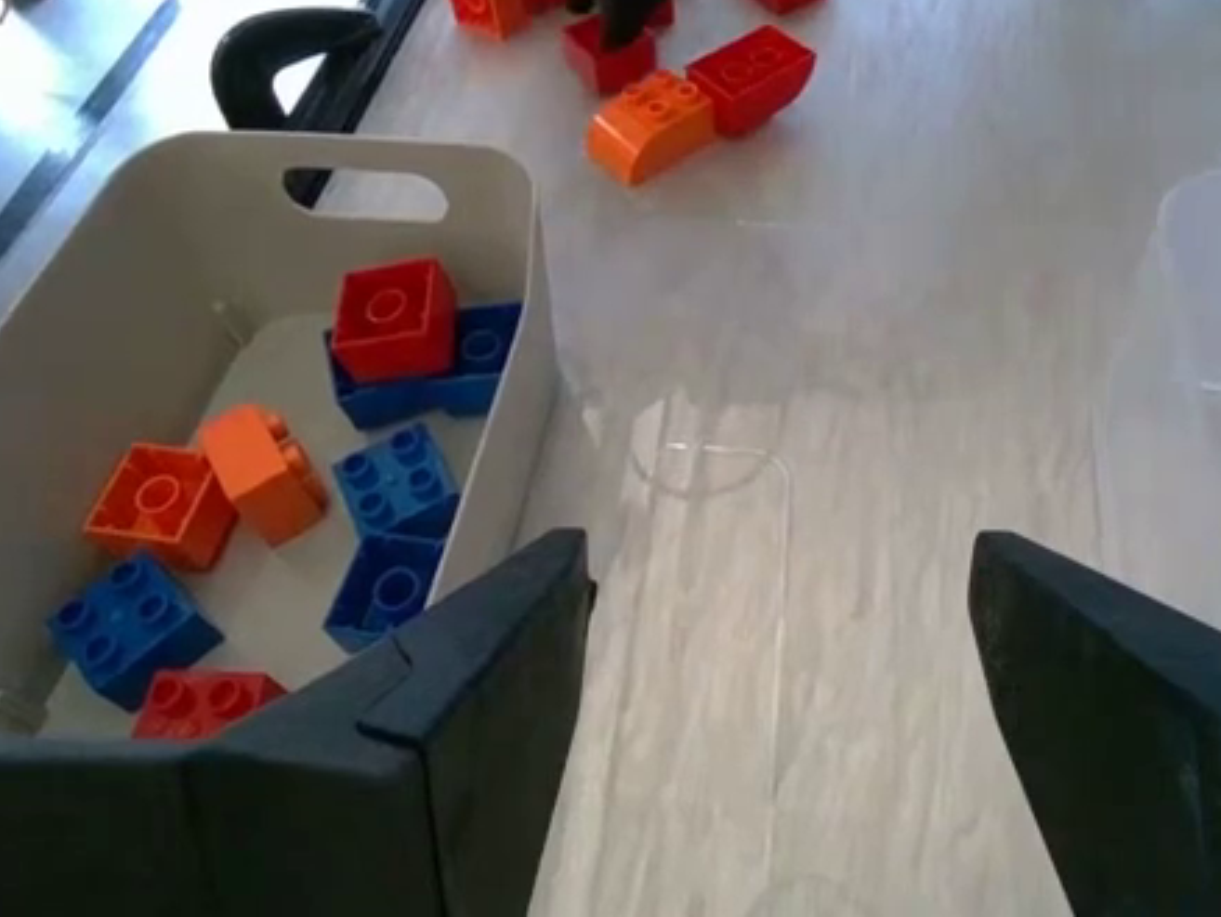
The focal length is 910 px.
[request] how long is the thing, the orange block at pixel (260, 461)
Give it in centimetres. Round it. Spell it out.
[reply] Four centimetres.
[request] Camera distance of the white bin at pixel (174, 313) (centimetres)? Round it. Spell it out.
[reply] Thirty centimetres.
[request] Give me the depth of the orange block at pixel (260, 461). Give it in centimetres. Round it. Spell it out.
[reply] Twenty-seven centimetres.
